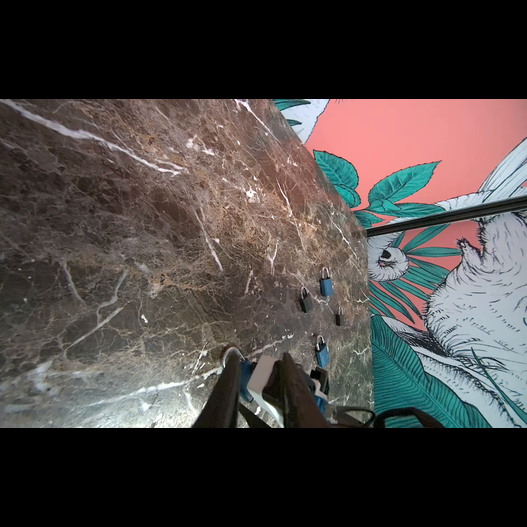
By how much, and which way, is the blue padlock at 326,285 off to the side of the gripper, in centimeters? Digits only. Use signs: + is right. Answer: 17.8
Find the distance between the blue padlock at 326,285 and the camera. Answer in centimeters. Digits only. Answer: 46.8
